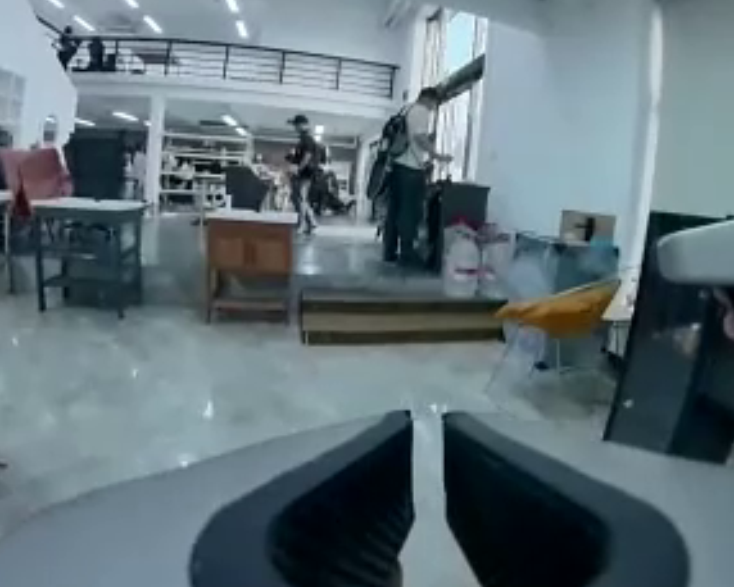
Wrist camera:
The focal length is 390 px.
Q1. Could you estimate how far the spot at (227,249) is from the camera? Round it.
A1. Somewhere near 275 centimetres.

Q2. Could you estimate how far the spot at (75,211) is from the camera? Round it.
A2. Somewhere near 252 centimetres.

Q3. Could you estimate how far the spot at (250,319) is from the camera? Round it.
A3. Somewhere near 304 centimetres.

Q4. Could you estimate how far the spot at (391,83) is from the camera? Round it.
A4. Somewhere near 747 centimetres.

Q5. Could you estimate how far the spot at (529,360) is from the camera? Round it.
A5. Somewhere near 259 centimetres.

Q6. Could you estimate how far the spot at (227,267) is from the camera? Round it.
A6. Somewhere near 279 centimetres.

